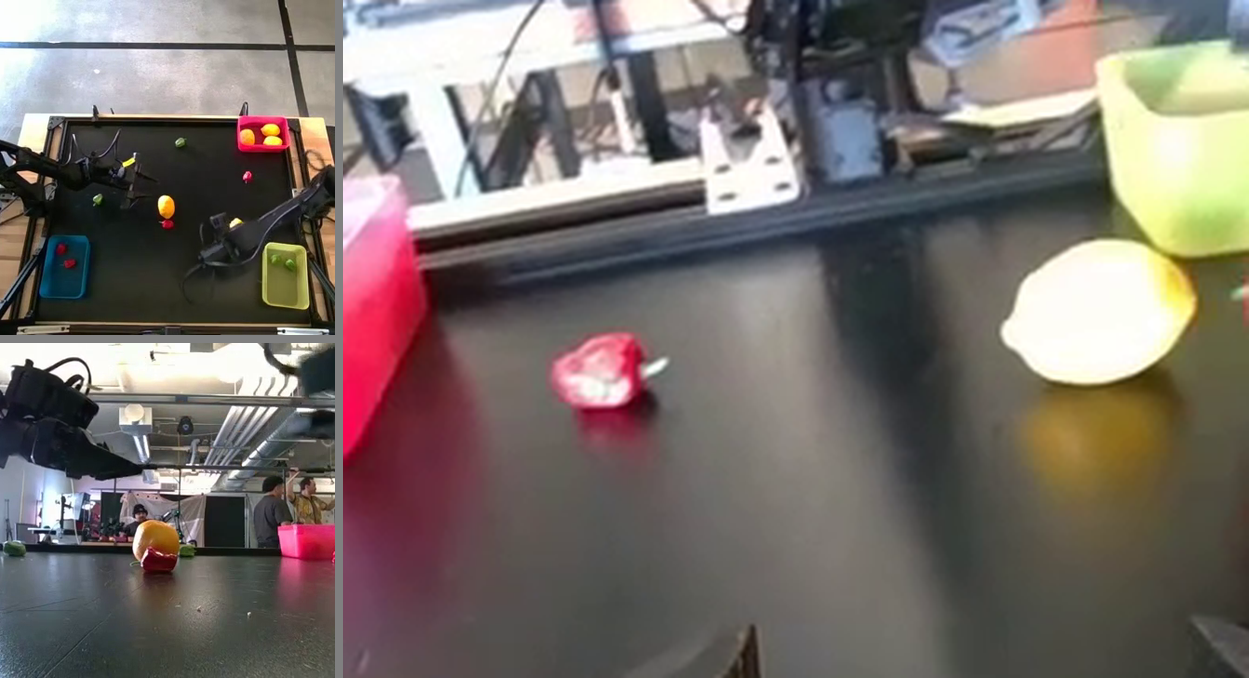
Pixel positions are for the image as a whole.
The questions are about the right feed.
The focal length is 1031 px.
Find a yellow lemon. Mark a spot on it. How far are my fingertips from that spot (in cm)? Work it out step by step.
Where the fingertips would meet: at (984, 673), depth ≈ 11.0 cm
Yellow lemon: at (1099, 314), depth ≈ 37.5 cm
Ahead = object depth − fingertip depth = 37.5 − 11.0 = 26.5 cm
Right of the fingertips ≈ 6.7 cm
Down from the fingertips ≈ -8.4 cm
Distance = √(ahead² + right² + down²) = √(26.5² + 6.7² + (-8.4)²) = 28.6 cm
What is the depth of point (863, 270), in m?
0.514
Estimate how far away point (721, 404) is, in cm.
42.2
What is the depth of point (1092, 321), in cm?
37.6
